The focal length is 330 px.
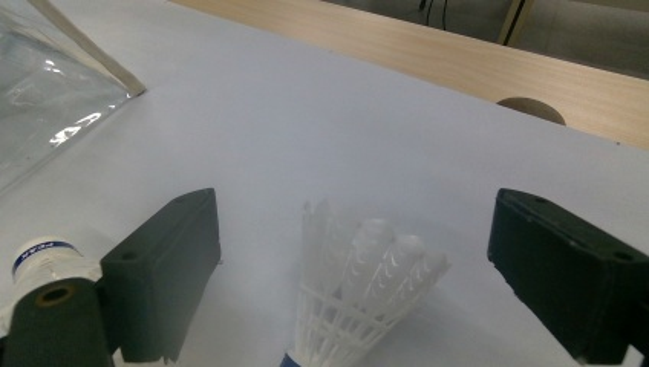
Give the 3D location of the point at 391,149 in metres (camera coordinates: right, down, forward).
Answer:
(0.041, -0.021, 0.205)

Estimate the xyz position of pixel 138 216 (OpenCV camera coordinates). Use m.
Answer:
(-0.106, 0.019, 0.189)

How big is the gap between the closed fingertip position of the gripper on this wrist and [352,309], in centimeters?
3.7

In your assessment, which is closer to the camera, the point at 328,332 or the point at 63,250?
the point at 328,332

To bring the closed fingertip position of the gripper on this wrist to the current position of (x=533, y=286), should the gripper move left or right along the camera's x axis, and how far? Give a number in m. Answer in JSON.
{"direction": "right", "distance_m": 0.043}

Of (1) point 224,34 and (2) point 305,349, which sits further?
(1) point 224,34

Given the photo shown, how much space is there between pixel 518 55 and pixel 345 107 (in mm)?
173

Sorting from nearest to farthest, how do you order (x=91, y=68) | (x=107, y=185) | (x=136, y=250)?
1. (x=136, y=250)
2. (x=107, y=185)
3. (x=91, y=68)

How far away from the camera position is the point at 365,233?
0.115m

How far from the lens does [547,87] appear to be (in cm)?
26.0

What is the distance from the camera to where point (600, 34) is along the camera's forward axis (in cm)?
136.2

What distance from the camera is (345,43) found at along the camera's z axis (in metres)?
0.312

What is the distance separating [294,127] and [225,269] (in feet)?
0.333

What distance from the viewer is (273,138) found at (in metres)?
0.217

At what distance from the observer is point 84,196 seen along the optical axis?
0.201 m

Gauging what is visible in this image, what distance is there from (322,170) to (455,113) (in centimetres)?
9.8

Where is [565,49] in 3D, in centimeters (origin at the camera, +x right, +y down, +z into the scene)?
(97.2, -53.7, 132.8)

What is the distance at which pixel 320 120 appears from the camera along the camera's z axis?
8.79 inches

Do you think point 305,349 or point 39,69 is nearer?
point 305,349

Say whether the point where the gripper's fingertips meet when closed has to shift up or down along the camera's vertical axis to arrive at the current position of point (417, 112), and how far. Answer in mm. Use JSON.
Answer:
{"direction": "up", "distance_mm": 54}

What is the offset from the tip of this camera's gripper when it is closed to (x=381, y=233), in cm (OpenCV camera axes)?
(1.1, 1.1, 0.1)

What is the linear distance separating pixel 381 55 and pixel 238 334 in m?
0.252

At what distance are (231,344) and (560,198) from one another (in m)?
0.182

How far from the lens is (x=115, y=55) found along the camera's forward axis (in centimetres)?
28.8

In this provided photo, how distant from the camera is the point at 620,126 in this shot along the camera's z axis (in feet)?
0.763

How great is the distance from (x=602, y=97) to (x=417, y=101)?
149mm

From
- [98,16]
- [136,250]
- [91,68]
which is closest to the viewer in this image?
[136,250]
